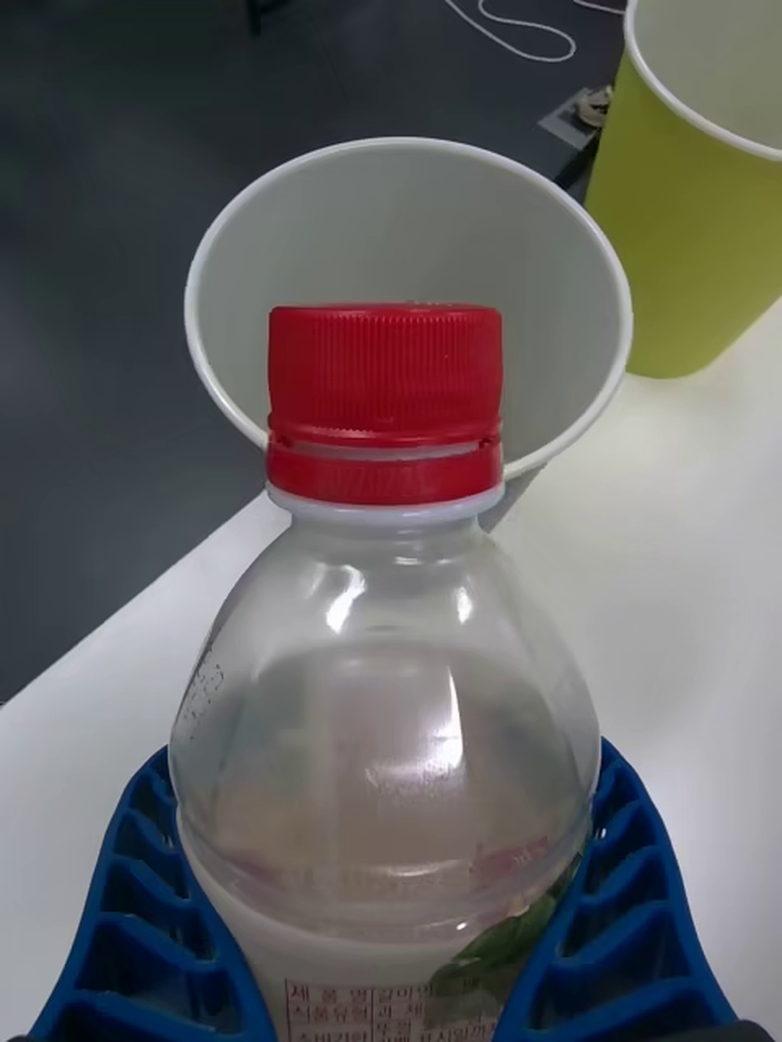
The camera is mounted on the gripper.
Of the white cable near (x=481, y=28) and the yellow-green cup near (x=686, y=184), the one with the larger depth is the white cable.
